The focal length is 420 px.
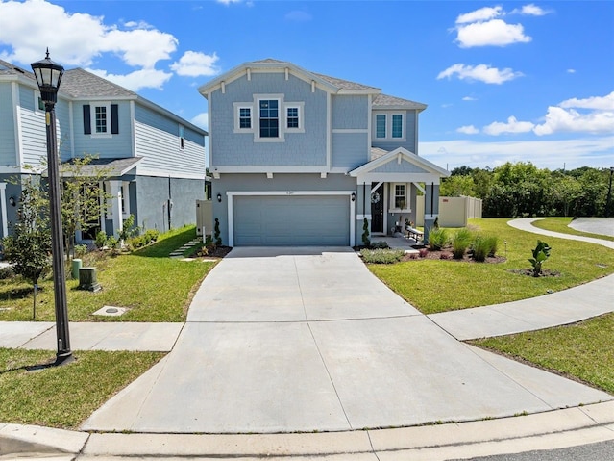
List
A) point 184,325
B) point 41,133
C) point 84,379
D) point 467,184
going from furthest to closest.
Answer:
point 467,184, point 41,133, point 184,325, point 84,379

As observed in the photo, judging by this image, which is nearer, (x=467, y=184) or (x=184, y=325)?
(x=184, y=325)

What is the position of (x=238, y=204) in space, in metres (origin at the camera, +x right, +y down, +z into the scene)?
(-2.80, -1.07, 17.43)

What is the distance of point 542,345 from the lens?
274 inches

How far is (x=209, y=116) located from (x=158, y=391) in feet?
42.6

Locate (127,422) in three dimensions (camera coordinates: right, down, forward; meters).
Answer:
(-2.01, 2.15, 4.74)

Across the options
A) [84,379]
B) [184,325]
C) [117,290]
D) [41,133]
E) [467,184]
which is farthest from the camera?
[467,184]

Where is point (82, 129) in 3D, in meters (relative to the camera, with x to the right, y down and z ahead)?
(-9.52, -4.28, 17.96)

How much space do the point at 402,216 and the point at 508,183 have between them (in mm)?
26333

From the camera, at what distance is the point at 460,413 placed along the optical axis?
16.4 feet

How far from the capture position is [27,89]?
15.2m

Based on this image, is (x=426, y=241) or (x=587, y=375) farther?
(x=426, y=241)

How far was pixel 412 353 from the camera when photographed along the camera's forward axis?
6740 mm

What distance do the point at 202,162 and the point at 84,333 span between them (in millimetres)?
21906

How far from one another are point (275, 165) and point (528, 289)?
9.99 m

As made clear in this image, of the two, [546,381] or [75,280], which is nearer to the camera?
[546,381]

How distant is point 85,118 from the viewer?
17.9 meters

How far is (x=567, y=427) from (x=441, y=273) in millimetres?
7711

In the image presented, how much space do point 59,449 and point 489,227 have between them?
2536cm

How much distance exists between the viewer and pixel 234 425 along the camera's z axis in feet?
15.5

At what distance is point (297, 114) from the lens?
16639 millimetres

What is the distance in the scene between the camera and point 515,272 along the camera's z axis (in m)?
12.5

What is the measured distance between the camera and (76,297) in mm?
9854
